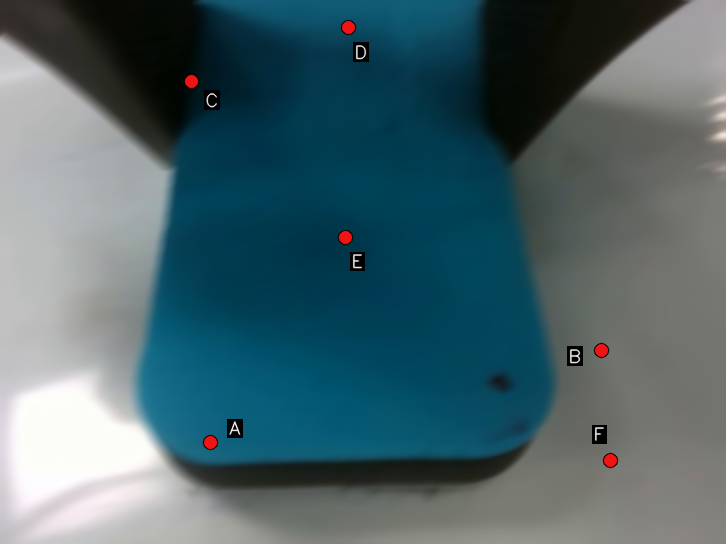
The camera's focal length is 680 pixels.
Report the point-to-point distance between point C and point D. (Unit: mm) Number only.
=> 30
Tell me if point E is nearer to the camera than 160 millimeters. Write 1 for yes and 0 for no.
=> 1
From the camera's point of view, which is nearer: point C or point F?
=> point F
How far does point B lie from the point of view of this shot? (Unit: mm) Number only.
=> 108
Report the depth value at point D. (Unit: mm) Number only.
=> 127
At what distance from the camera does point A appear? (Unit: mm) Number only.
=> 92
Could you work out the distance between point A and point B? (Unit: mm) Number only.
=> 61
